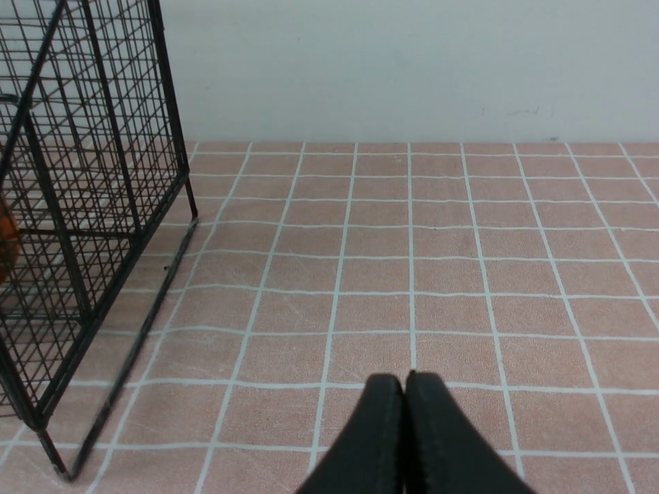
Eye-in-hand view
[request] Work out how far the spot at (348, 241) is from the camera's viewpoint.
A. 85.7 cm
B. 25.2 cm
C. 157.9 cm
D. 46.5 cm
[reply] D
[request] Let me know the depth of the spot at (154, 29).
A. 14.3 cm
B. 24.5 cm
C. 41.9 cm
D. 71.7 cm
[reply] C
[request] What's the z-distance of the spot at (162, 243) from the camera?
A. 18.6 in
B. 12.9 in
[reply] A
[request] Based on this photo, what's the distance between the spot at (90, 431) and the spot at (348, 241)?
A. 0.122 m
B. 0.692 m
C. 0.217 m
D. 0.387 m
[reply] C
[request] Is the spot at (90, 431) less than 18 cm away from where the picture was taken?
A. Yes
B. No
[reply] B
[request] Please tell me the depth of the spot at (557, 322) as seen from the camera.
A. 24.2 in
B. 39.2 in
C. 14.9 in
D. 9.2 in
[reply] C
